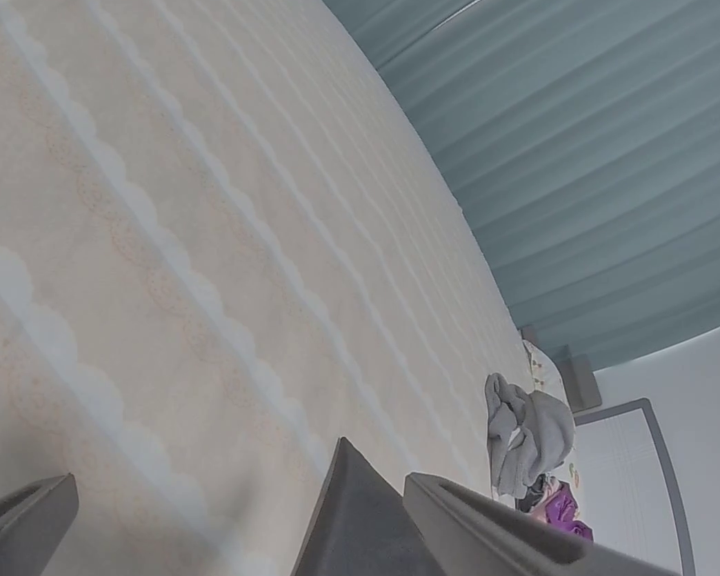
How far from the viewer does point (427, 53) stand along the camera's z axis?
132.6 cm

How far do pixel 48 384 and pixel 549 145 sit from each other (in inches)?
66.01

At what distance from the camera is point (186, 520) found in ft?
0.37

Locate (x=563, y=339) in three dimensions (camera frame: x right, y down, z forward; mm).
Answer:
(1030, 236, 1771)

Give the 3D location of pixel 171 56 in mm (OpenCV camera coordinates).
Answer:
(-130, -181, 219)

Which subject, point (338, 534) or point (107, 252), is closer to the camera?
point (107, 252)

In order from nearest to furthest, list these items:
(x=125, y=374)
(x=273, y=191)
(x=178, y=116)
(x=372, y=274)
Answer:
(x=125, y=374)
(x=178, y=116)
(x=273, y=191)
(x=372, y=274)

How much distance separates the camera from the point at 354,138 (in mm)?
501

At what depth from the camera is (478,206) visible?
5.102 feet

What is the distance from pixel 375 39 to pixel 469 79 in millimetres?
398

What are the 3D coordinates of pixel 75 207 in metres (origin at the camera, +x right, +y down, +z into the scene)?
(-0.119, -0.038, 0.120)

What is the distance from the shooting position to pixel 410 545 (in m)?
0.22

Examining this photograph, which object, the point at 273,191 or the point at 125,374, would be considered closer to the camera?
the point at 125,374

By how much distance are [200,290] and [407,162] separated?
0.69 meters

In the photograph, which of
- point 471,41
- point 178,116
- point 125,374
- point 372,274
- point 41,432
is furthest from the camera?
point 471,41

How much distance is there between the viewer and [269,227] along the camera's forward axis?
23.9cm

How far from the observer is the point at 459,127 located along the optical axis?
1.43 m

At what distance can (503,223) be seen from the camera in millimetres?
1563

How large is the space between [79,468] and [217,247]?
0.13 metres

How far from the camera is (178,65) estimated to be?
22.3 cm

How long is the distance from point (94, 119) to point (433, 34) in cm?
152.2

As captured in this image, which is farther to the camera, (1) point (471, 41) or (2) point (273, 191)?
(1) point (471, 41)

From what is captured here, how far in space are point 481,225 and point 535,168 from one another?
32.5 centimetres
